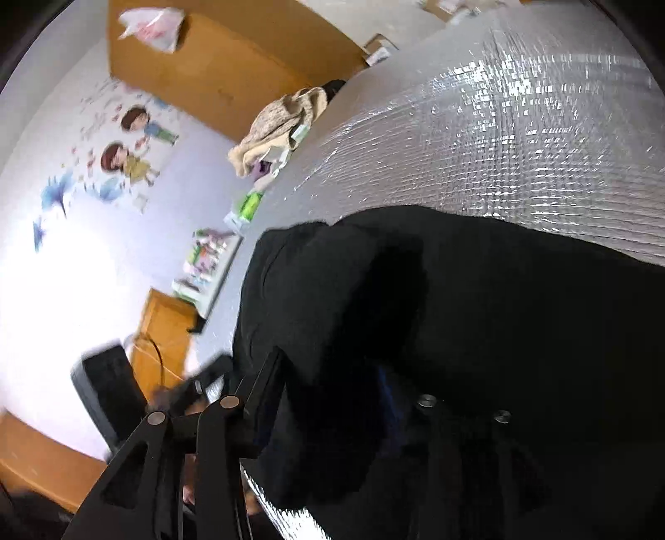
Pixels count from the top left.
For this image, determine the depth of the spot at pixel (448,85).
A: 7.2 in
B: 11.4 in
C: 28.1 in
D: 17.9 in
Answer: A: 7.2 in
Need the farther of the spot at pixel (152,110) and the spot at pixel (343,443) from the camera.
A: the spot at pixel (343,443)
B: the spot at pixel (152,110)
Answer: B: the spot at pixel (152,110)
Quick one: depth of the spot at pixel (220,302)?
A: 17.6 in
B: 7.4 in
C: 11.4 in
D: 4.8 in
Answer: A: 17.6 in
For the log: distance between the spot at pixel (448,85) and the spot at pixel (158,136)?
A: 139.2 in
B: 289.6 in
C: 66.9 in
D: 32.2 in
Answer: C: 66.9 in
